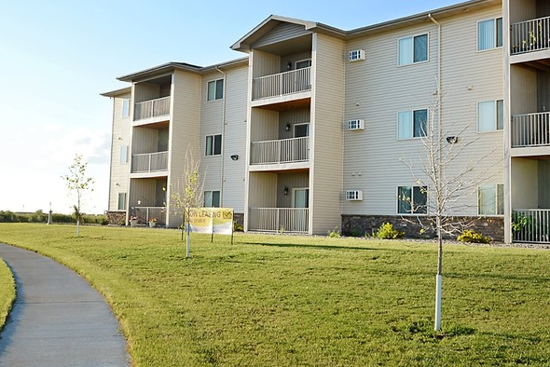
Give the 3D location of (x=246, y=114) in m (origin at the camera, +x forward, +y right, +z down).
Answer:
(31.48, -1.33, -3.24)

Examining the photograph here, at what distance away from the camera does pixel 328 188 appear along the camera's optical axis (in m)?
26.9

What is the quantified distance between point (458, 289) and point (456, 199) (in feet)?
43.4

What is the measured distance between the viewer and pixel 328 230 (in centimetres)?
2665

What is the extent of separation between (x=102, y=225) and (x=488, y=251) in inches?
1033

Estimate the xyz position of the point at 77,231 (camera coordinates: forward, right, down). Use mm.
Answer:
(27013, -7888, 1915)

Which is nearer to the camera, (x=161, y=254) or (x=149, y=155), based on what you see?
(x=161, y=254)

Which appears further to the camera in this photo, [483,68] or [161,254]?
[483,68]

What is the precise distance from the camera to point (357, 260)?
1446cm

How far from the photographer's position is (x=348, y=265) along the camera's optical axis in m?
13.9

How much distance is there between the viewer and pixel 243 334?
8.37 metres

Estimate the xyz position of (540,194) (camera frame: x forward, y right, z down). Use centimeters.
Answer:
(2201, 846, 33)

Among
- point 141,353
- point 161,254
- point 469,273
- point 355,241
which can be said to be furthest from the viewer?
point 355,241

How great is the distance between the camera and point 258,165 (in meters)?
28.9

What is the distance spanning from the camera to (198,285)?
1224 cm

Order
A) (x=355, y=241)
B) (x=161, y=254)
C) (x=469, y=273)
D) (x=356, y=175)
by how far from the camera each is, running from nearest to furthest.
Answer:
1. (x=469, y=273)
2. (x=161, y=254)
3. (x=355, y=241)
4. (x=356, y=175)

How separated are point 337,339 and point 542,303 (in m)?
3.53

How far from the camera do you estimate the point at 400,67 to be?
25.8 m

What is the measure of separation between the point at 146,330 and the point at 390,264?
6.32m

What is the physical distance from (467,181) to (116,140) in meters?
24.4

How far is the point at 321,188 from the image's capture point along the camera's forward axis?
2664cm

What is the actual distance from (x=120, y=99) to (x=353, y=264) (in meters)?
30.4
